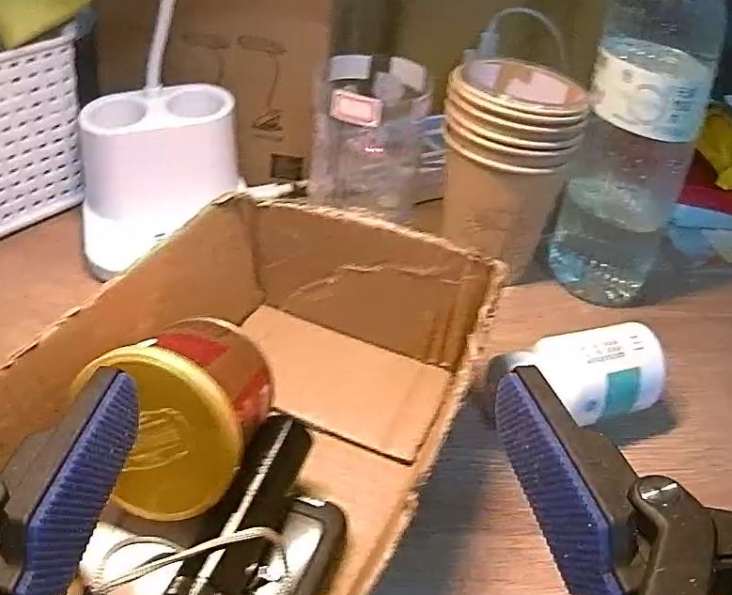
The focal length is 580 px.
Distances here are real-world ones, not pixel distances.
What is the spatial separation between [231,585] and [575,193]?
24.9cm

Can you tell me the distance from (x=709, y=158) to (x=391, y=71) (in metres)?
0.258

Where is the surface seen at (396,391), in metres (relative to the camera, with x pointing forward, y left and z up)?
(0.256, -0.014, -0.042)

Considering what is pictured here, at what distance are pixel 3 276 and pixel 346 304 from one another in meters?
0.196

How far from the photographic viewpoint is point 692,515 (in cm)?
7.2

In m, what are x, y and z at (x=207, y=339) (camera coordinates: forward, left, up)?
(0.190, 0.053, -0.015)

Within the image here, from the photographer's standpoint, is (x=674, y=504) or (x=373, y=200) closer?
(x=674, y=504)

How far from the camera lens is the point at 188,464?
0.529 ft

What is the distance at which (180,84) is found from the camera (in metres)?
0.333

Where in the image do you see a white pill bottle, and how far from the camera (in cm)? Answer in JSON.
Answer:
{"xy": [597, 371], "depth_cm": 22.9}

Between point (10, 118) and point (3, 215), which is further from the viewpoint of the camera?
point (3, 215)

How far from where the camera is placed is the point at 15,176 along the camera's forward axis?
289mm

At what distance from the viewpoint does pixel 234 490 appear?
17.5cm

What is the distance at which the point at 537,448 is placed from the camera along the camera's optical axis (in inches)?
3.92

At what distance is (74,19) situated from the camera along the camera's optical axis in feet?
0.910

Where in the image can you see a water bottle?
(646, 109)

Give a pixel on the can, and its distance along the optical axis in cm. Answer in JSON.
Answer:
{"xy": [175, 430], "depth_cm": 15.9}

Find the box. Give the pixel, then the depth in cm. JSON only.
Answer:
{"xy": [373, 259], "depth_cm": 24.9}

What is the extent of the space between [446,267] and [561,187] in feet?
0.322

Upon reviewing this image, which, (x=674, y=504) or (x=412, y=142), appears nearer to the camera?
(x=674, y=504)

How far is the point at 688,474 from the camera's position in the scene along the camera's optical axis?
0.232 metres
